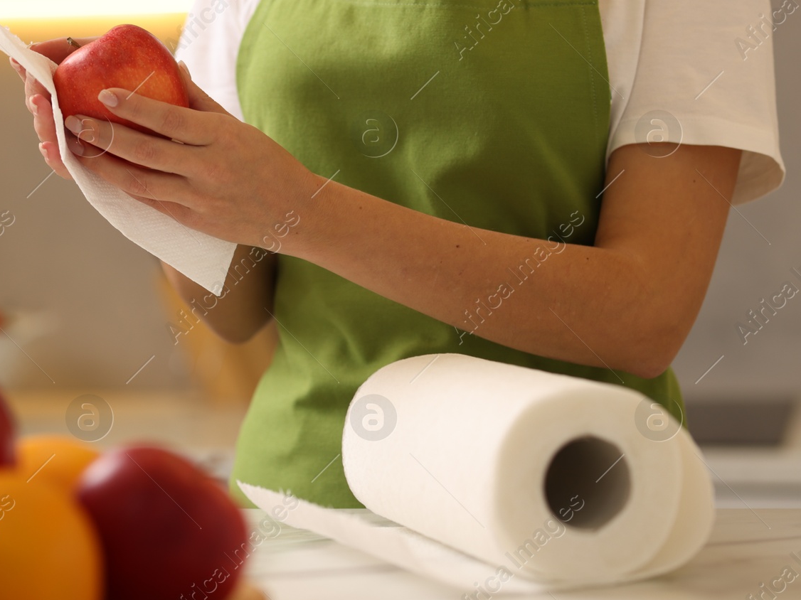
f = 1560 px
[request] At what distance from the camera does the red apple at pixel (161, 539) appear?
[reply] 709 millimeters, roughly.
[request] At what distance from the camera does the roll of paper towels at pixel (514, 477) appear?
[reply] 804 millimeters, roughly.
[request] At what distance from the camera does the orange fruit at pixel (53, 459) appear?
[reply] 745 millimeters, roughly.
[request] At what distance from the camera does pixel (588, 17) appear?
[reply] 1104 millimeters, roughly.
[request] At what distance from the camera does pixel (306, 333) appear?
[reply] 1172 millimeters, roughly.
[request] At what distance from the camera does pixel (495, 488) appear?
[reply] 802 millimeters, roughly.
